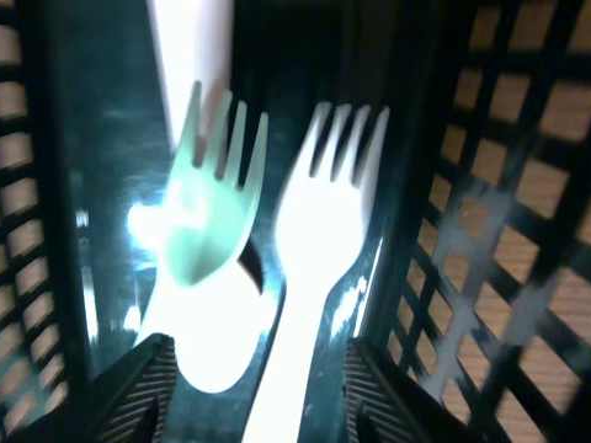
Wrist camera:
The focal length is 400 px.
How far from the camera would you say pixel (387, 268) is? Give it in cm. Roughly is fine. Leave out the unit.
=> 12
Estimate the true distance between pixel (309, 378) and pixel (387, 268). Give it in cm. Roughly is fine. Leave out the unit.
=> 5
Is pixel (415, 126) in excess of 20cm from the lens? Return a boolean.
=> False
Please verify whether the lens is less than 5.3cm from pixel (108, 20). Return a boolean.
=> False
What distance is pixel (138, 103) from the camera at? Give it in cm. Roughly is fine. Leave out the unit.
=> 11
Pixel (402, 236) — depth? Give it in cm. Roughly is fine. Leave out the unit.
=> 12
